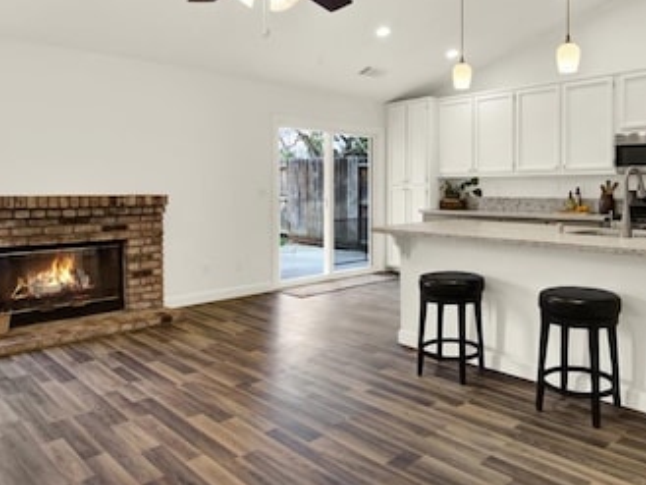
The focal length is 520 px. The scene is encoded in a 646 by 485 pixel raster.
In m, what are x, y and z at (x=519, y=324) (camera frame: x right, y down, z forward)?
(1.39, 0.57, 3.55)

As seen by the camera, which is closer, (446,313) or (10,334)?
(446,313)

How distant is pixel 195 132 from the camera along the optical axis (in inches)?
236

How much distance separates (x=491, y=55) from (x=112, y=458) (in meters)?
5.98

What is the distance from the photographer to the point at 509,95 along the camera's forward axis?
6268 mm

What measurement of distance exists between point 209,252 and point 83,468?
3572mm

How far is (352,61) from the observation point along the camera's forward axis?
6.15 meters

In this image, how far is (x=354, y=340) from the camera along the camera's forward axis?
4556 millimetres

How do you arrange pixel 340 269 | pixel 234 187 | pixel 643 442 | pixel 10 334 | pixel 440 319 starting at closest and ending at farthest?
pixel 643 442
pixel 440 319
pixel 10 334
pixel 234 187
pixel 340 269

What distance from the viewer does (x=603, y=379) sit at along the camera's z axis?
3.07m

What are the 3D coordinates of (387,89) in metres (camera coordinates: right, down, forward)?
(0.96, -2.21, 7.22)

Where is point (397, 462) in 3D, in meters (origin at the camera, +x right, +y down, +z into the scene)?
(0.38, 1.05, 2.62)

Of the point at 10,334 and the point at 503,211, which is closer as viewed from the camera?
the point at 10,334

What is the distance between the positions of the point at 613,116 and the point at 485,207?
6.94 ft

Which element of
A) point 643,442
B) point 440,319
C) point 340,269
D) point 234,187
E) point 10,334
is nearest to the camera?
point 643,442

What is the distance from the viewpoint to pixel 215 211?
245 inches

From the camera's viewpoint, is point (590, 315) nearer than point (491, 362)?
Yes

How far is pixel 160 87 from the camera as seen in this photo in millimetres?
5693

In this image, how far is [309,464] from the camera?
105 inches

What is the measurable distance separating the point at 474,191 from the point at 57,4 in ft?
17.0

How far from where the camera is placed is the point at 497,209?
6817mm

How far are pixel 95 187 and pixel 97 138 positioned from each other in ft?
1.58

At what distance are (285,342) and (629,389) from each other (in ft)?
8.72
